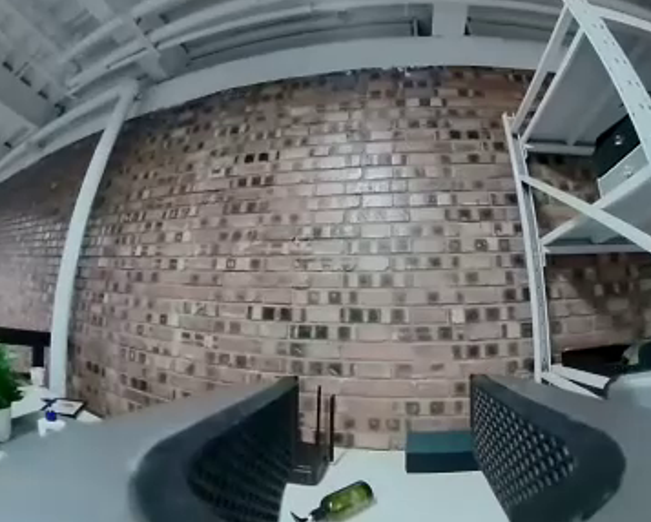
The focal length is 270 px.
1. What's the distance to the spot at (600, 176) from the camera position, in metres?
approximately 0.454 m
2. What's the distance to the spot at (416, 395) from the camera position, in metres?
approximately 0.809 m
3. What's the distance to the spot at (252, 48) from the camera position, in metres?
approximately 1.669 m
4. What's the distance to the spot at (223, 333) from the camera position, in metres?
approximately 1.053 m
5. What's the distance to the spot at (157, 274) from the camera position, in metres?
approximately 1.216 m
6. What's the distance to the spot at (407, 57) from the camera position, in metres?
approximately 1.128 m
